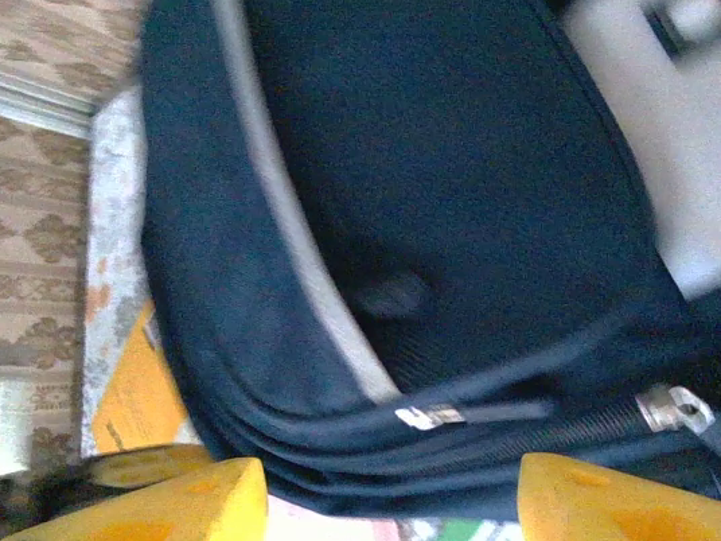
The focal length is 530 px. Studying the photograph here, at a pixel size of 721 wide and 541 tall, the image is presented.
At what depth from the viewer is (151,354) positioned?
1.691 ft

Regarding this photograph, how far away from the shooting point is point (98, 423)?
1.905 feet

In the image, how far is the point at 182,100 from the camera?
0.238m

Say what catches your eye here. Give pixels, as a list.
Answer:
- backpack (462,186)

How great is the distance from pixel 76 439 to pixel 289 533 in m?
0.508

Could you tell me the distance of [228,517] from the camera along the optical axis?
0.243 feet

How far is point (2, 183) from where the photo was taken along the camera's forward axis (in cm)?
70.2

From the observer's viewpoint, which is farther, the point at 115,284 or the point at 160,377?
the point at 115,284

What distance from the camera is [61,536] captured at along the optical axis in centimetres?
6.6

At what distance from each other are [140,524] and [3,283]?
74.5 cm

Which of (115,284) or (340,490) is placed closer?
(340,490)

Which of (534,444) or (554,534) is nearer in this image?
(554,534)

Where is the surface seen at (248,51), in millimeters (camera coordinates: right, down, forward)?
(-45, -88, 214)

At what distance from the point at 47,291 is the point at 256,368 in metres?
0.637

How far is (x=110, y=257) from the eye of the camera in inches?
25.23

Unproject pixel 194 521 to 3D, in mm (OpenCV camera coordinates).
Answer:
(-22, 33, 69)

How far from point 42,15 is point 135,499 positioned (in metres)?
0.680

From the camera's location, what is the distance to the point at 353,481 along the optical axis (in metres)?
0.200
